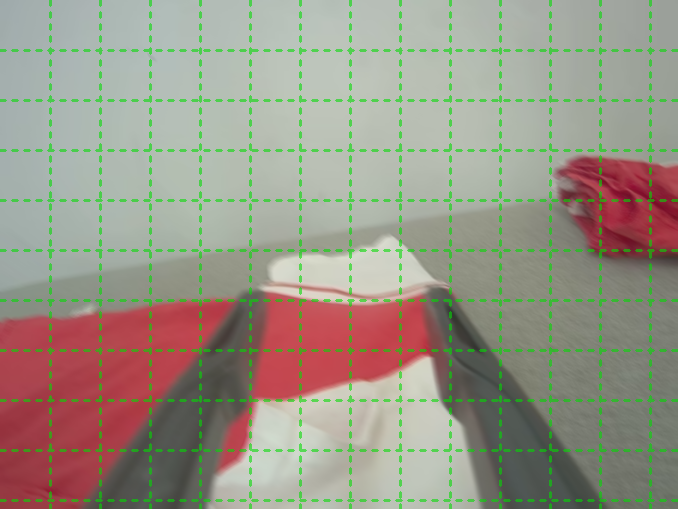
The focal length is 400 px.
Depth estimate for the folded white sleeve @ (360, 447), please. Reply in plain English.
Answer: It's about 18.7 centimetres away.
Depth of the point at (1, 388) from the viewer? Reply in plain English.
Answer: Its depth is about 29.2 centimetres.
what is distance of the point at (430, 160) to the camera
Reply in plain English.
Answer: 60.2 centimetres from the camera.
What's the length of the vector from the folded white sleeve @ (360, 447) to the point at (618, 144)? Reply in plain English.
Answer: Estimated: 59.1 centimetres.
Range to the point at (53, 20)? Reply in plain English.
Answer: The depth is 59.4 centimetres.
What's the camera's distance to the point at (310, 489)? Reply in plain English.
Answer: 16.7 centimetres.
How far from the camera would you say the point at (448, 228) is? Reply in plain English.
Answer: Its depth is about 41.3 centimetres.
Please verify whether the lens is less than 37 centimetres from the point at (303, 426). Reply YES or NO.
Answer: YES.
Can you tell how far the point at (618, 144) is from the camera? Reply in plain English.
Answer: About 55.7 centimetres.
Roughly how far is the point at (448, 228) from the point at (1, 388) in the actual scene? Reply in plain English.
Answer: About 40.3 centimetres.
